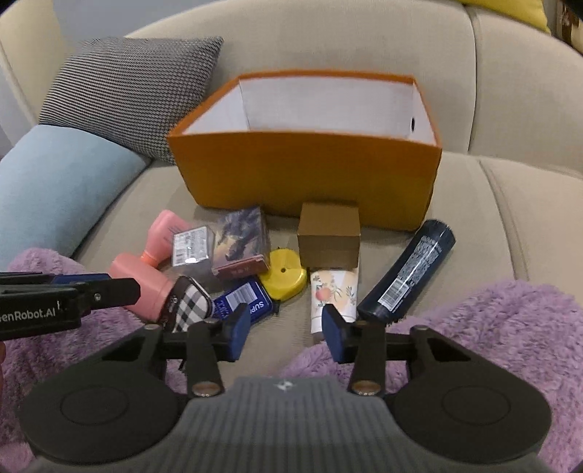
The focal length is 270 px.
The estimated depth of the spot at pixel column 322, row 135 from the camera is 0.218 metres.
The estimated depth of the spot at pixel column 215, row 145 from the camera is 0.250 metres.
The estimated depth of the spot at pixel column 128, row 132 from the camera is 0.392 metres.
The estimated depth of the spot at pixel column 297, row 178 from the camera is 0.266 metres.
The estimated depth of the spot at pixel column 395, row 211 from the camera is 0.267 metres.
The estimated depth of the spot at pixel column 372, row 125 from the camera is 0.389 metres.
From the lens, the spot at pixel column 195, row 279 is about 0.267 metres away.
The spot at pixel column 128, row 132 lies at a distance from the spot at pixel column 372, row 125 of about 0.413 metres.
